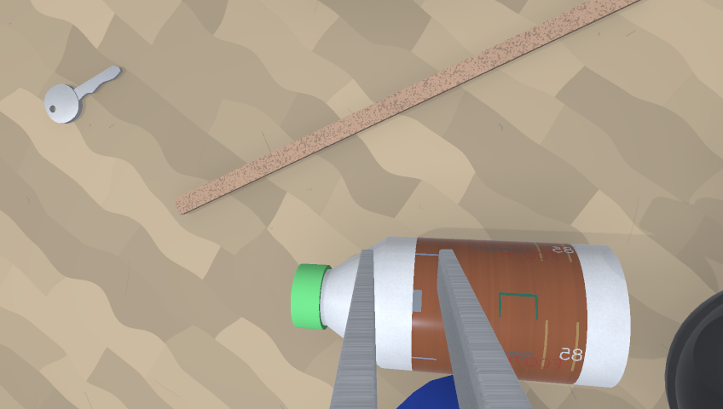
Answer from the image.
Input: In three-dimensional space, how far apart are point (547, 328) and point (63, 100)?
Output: about 27.4 centimetres
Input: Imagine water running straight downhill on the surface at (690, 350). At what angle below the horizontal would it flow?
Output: about 44°
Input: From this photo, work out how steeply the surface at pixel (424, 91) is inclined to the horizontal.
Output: about 0°
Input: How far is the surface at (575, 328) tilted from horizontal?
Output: about 5°
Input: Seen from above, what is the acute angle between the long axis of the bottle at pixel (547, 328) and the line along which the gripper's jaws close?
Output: about 1°
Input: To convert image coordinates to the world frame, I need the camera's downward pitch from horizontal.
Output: about 79°
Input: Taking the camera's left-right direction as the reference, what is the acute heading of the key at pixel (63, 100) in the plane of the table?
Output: about 17°
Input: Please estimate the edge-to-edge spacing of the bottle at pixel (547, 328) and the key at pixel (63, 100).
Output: about 14.8 centimetres
